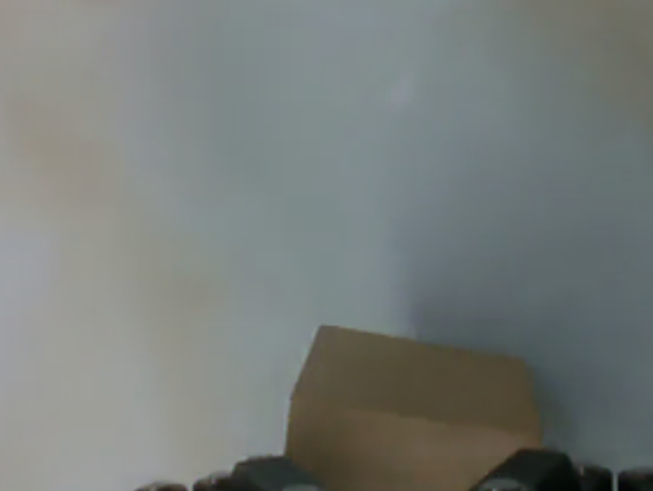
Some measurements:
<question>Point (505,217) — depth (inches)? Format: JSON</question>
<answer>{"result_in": 10.4}</answer>
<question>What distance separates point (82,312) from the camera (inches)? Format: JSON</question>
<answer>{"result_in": 11.1}</answer>
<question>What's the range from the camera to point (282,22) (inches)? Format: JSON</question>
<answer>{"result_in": 10.3}</answer>
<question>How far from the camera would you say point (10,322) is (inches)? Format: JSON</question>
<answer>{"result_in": 11.2}</answer>
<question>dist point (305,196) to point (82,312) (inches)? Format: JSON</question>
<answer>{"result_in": 2.6}</answer>
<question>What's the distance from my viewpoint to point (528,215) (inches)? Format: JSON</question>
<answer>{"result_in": 10.4}</answer>
